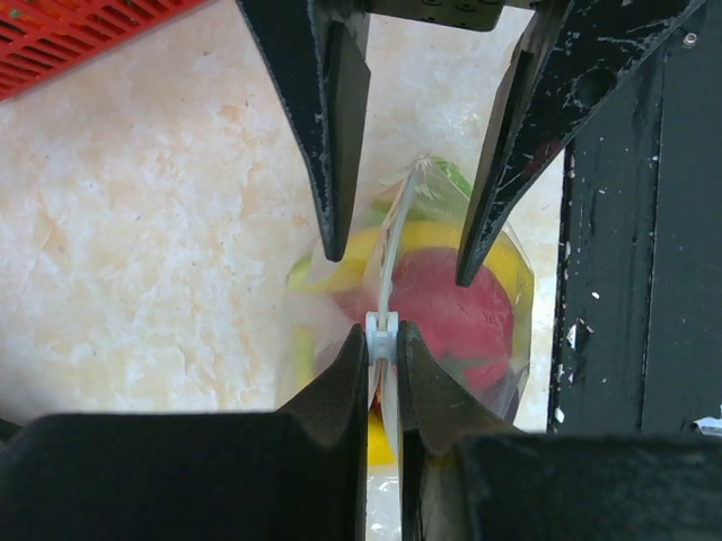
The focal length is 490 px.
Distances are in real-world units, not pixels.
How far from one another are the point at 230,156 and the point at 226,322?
143mm

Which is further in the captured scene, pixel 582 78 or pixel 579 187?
pixel 579 187

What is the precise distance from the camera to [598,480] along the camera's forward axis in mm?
31

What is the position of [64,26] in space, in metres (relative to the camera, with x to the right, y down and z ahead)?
(-0.229, -0.189, 0.386)

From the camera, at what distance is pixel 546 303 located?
36.8 cm

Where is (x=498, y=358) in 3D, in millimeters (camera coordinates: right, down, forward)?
(70, 45, 243)

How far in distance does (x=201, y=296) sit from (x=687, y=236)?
0.390 m

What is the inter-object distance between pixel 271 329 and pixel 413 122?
8.18 inches

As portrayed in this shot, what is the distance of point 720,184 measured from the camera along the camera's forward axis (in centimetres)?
33.5

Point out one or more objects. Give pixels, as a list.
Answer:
- zipper (394, 242)

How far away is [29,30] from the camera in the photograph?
14.95 inches

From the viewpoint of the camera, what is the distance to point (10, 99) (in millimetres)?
473

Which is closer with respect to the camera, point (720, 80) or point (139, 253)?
point (720, 80)

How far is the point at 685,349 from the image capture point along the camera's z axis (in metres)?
0.340

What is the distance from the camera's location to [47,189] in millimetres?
465

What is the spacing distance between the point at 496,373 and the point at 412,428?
18.5 cm

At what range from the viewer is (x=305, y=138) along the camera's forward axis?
125 millimetres

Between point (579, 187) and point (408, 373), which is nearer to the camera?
point (408, 373)
